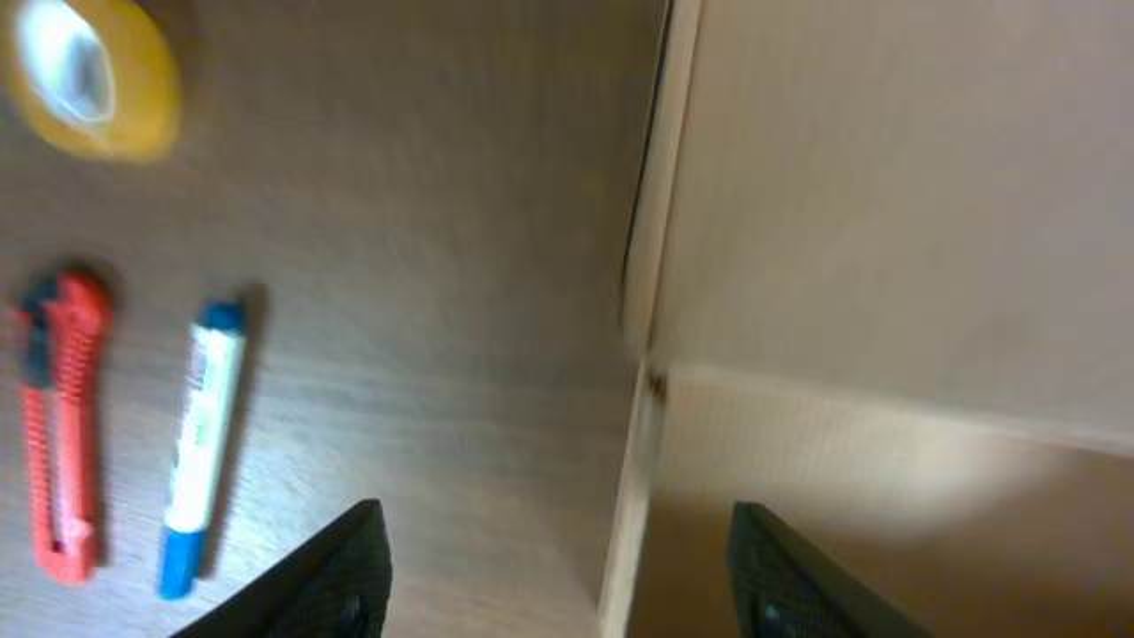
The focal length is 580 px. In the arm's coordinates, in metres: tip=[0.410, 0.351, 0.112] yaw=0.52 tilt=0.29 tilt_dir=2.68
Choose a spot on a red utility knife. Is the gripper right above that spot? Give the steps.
Red utility knife: pixel (64, 309)
Going straight down, the gripper lands at: (616, 356)
Gap right in the picture ~ -0.222 m
Gap up in the picture ~ 0.012 m
Picture right, in the arm's axes = (cos(yaw), sin(yaw)) = (cos(0.52), sin(0.52)) = (0.868, 0.497)
Picture up, in the arm's axes = (-sin(yaw), cos(yaw)) = (-0.497, 0.868)
Move = gap right * picture right + gap up * picture up = -0.222 * (0.868, 0.497) + 0.012 * (-0.497, 0.868) = (-0.199, -0.100) m
Target = tip + move = (0.410, 0.351) + (-0.199, -0.100) = (0.211, 0.251) m
Distance to move = sqrt((-0.199)**2 + (-0.100)**2) = 0.223 m
Lined up (within 0.02 m)? 0.223 >= 0.02, so no
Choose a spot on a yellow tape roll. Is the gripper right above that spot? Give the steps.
Yellow tape roll: pixel (93, 71)
Going straight down, the gripper lands at: (616, 356)
Gap right in the picture ~ -0.184 m
Gap up in the picture ~ 0.099 m
Picture right, in the arm's axes = (cos(yaw), sin(yaw)) = (cos(0.52), sin(0.52)) = (0.868, 0.497)
Picture up, in the arm's axes = (-sin(yaw), cos(yaw)) = (-0.497, 0.868)
Move = gap right * picture right + gap up * picture up = -0.184 * (0.868, 0.497) + 0.099 * (-0.497, 0.868) = (-0.209, -0.006) m
Target = tip + move = (0.410, 0.351) + (-0.209, -0.006) = (0.201, 0.345) m
Distance to move = sqrt((-0.209)**2 + (-0.006)**2) = 0.209 m
Lined up (within 0.02 m)? 0.209 >= 0.02, so no
